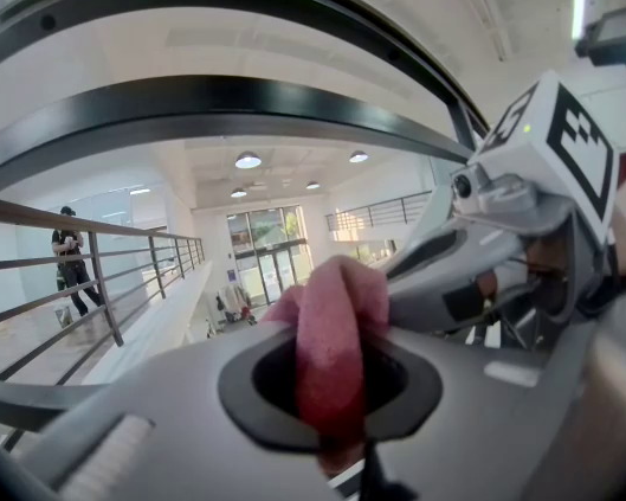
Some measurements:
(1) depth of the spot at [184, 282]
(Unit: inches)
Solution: approximately 110.0 in
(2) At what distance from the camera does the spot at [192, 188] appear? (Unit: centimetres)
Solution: approximately 520.8 cm
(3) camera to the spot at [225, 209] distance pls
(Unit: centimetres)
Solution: approximately 647.0 cm
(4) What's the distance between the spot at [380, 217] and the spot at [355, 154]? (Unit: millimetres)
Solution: approximately 2453 mm
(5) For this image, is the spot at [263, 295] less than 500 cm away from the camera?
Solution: no
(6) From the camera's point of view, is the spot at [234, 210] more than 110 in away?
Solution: yes
